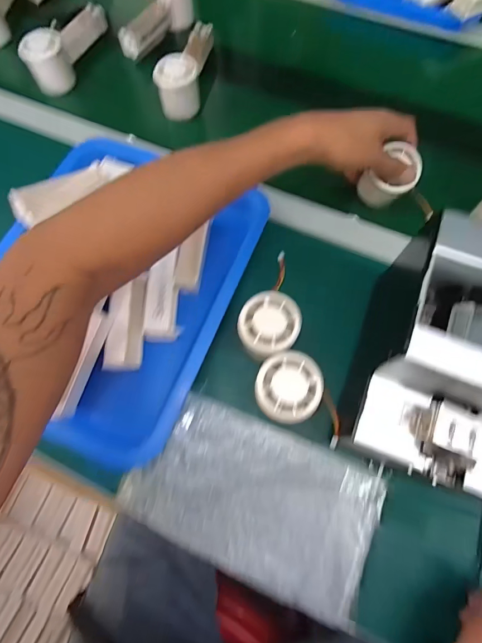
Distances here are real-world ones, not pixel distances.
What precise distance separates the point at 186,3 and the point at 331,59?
1.805 ft

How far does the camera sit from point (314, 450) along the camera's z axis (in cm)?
34.5

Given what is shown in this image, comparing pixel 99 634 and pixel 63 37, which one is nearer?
pixel 99 634

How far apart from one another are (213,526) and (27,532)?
28.37 inches

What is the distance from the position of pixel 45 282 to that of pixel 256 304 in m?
0.182

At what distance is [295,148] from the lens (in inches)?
12.66

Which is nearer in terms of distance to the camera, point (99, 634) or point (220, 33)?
point (99, 634)

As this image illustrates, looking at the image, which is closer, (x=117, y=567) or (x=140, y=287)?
(x=140, y=287)

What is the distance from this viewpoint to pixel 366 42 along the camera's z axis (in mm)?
866

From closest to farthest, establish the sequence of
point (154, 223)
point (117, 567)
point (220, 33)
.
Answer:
point (154, 223)
point (117, 567)
point (220, 33)

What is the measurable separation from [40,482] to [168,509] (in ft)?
2.252

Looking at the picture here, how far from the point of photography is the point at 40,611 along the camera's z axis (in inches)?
29.62

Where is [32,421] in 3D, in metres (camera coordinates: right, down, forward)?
(-0.108, 0.051, 0.184)

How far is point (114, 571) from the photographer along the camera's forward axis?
1.638 feet

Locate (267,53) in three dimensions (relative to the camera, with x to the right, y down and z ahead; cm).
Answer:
(7.9, -79.4, 101.7)

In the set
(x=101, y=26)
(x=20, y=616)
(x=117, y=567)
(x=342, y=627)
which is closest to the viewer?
(x=342, y=627)

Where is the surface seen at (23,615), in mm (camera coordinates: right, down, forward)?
(-451, 610, 752)

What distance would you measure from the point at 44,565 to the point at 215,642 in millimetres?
509

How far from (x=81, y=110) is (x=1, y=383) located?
0.553 meters

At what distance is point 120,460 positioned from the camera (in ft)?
1.119

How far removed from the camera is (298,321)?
33.1 cm

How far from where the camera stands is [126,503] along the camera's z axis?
33.2 cm

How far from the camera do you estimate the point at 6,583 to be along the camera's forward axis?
772 mm
